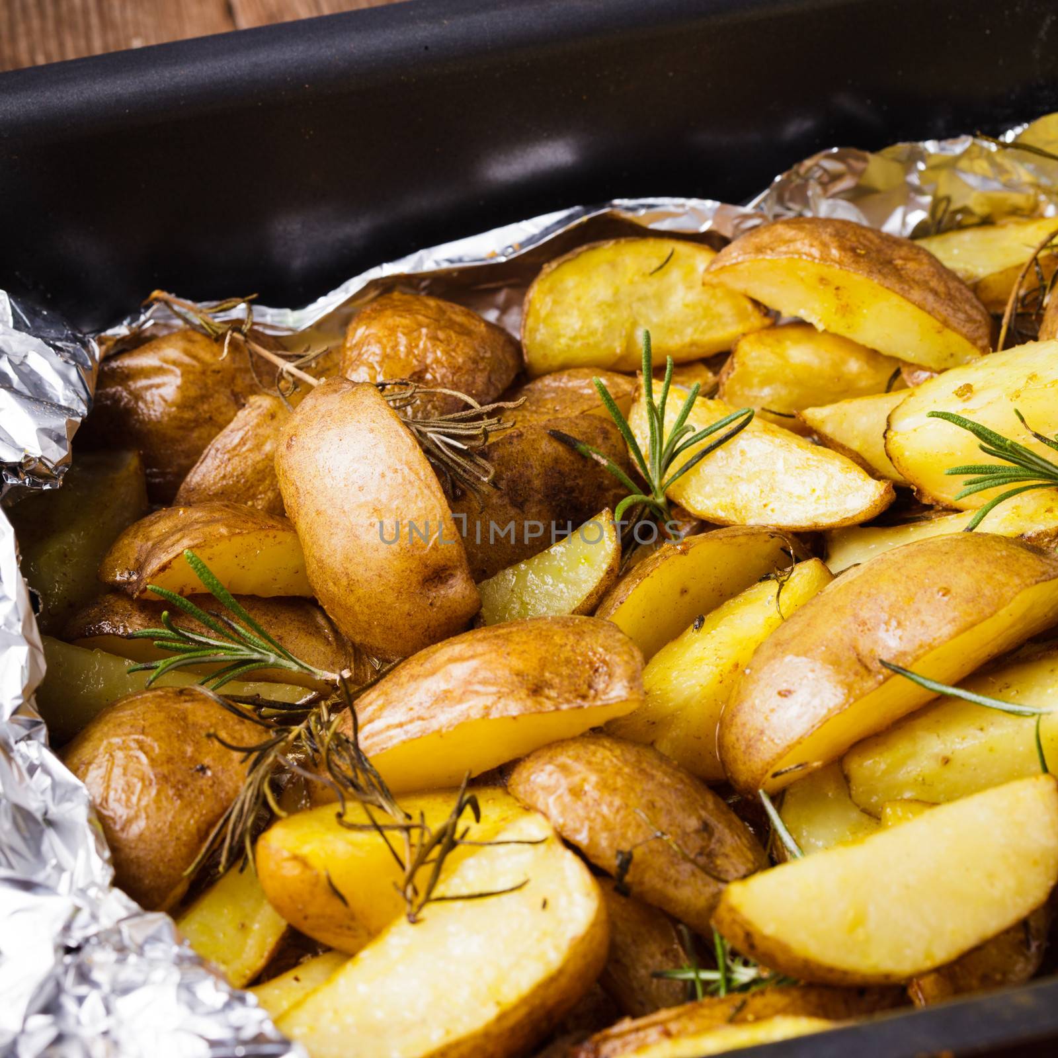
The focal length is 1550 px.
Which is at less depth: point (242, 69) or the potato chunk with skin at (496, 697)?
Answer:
the potato chunk with skin at (496, 697)
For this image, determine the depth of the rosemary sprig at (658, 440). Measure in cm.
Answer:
35.0 centimetres
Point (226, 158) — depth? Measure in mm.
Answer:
399 millimetres
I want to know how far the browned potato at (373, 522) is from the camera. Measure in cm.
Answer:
32.3 centimetres
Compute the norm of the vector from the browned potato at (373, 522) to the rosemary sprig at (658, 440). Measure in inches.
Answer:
2.7 inches
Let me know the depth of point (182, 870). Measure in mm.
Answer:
301 millimetres
